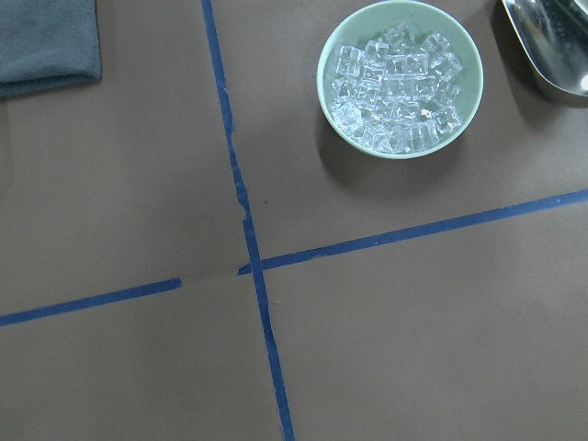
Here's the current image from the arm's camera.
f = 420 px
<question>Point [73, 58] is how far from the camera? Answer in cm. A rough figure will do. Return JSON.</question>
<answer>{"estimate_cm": 41}</answer>
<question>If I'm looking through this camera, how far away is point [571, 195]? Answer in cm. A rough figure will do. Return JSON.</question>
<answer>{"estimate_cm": 39}</answer>
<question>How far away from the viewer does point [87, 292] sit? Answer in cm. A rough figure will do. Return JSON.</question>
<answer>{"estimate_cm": 40}</answer>
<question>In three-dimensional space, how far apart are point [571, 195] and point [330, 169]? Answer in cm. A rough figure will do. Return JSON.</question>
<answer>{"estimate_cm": 22}</answer>
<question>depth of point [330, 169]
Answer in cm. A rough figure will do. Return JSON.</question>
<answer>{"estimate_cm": 40}</answer>
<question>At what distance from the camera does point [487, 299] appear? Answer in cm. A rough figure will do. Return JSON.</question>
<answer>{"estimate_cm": 38}</answer>
